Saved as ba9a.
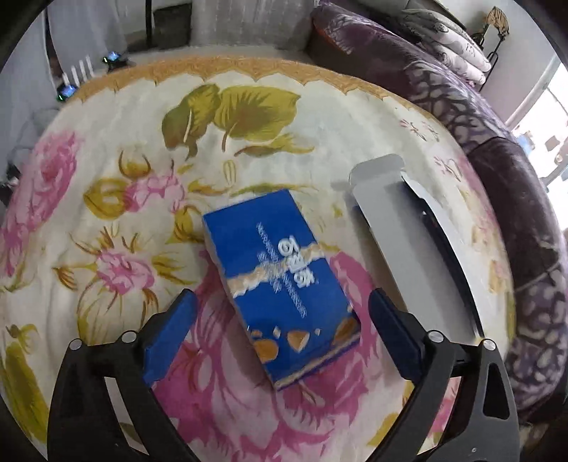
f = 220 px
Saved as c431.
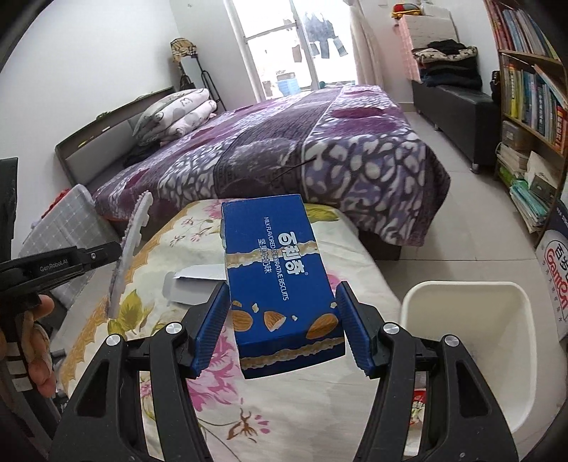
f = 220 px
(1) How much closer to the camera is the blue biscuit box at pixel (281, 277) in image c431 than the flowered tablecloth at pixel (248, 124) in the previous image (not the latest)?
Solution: 6 centimetres
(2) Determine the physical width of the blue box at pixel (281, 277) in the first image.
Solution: ~5 centimetres
